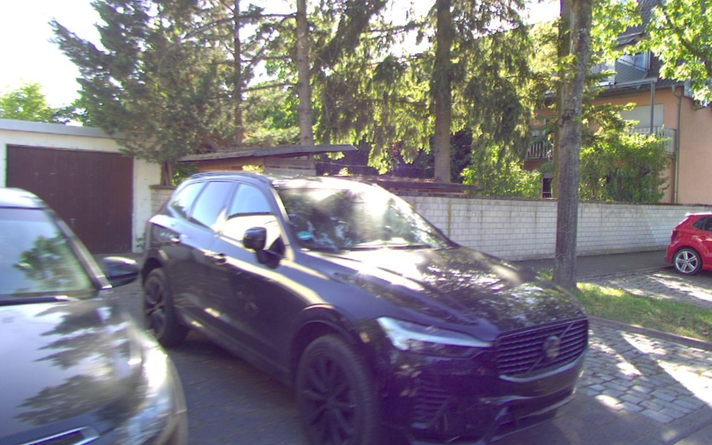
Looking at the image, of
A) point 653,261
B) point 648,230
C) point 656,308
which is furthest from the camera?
point 648,230

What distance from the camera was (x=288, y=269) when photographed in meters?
3.77

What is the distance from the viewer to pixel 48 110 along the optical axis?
18.0m

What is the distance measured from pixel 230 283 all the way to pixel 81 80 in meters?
8.23

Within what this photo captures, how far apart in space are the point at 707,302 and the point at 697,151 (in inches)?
787

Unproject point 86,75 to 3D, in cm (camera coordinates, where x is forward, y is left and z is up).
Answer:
(1141, 526, 277)

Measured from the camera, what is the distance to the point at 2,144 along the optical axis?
11380mm

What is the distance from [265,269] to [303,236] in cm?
35

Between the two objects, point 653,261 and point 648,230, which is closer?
point 653,261

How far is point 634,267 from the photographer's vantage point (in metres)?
12.5

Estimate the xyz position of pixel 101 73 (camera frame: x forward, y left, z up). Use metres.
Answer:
(11.24, 4.90, 2.78)

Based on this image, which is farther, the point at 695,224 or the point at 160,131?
the point at 695,224

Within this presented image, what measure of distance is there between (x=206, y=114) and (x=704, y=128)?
2371cm

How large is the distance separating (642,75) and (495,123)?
49.5ft

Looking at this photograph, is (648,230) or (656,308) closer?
(656,308)

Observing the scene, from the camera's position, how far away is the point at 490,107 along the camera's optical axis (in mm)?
11829

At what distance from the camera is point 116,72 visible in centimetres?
1096

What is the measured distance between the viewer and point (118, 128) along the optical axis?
11178 millimetres

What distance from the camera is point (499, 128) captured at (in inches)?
478

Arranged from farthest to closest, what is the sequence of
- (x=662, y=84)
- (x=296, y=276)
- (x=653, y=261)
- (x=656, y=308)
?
(x=662, y=84), (x=653, y=261), (x=656, y=308), (x=296, y=276)

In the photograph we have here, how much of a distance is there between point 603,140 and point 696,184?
1331 centimetres

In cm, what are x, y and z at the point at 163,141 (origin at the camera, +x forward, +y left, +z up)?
(1154, 382, 155)

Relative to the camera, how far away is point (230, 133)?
1210 centimetres
